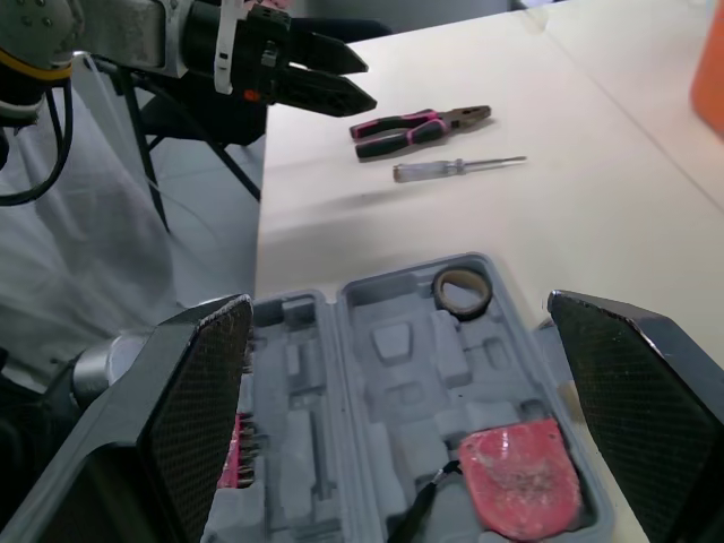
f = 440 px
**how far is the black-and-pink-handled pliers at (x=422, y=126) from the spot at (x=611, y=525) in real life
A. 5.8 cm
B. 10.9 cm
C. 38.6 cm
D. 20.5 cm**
C

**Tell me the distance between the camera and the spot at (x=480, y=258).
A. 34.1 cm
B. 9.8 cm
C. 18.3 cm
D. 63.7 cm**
A

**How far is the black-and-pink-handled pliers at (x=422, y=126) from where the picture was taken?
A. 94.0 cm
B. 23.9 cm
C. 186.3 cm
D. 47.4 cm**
D

